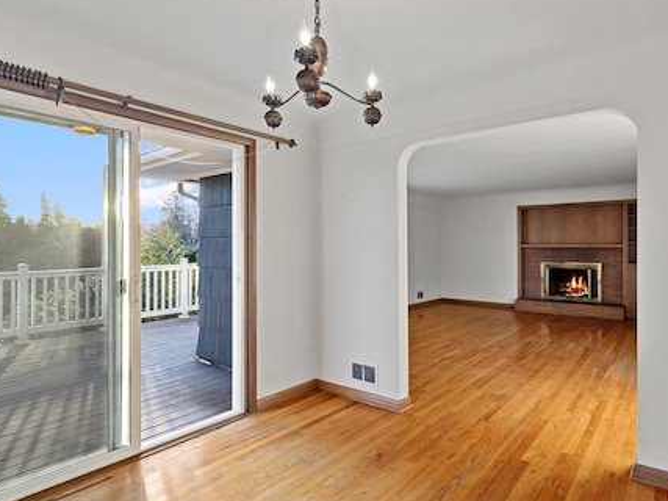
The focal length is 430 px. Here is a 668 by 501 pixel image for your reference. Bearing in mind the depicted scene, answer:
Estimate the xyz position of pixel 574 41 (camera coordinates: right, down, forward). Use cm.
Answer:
(128, -111, 224)

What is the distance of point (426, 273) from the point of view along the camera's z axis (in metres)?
8.64

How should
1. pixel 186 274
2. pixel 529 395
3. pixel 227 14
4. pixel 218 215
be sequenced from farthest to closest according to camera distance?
1. pixel 186 274
2. pixel 218 215
3. pixel 529 395
4. pixel 227 14

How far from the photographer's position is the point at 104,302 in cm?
250

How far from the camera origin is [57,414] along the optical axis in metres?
2.35

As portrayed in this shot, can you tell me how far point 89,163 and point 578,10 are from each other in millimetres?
2621

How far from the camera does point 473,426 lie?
116 inches

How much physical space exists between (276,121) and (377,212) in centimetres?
179

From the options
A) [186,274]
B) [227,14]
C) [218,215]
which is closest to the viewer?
[227,14]

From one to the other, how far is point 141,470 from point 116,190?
1.61m

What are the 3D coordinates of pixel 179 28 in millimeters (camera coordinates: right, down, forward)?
(-780, -1119, 2167)

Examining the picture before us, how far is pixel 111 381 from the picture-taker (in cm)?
255

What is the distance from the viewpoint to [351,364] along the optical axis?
3.53 meters

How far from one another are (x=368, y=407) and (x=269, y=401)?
2.52 feet

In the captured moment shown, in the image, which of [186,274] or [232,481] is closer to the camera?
[232,481]

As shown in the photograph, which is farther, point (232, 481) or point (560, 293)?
point (560, 293)

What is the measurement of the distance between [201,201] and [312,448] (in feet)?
9.71

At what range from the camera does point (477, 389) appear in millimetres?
3700

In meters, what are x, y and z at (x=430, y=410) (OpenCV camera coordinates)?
(0.74, 1.22, 3.24)

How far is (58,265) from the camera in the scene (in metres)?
2.33

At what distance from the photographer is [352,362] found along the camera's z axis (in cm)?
352

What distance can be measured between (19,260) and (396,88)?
2455 mm

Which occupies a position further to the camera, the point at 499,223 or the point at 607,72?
the point at 499,223
